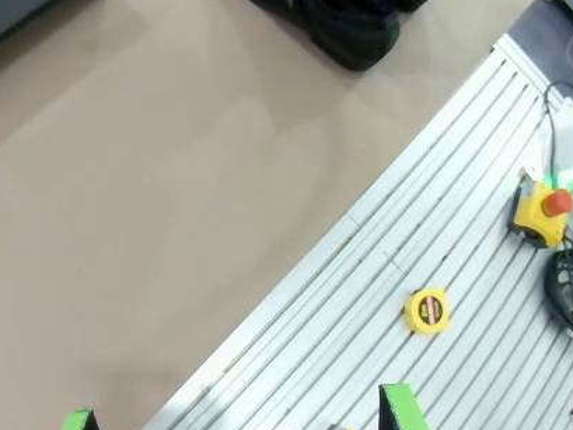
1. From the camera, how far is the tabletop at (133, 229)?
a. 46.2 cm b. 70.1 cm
a. 46.2 cm
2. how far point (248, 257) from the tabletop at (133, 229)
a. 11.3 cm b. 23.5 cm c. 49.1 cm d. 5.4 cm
a. 11.3 cm
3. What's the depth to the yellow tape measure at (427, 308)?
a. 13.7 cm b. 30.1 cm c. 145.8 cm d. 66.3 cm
d. 66.3 cm
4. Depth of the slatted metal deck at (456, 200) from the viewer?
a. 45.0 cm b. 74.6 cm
b. 74.6 cm
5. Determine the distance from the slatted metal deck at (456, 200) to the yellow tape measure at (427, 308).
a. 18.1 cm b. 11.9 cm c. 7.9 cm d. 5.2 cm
a. 18.1 cm
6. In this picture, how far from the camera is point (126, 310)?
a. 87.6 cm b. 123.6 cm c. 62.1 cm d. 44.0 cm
d. 44.0 cm
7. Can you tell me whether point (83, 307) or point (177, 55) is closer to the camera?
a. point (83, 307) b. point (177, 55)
a. point (83, 307)
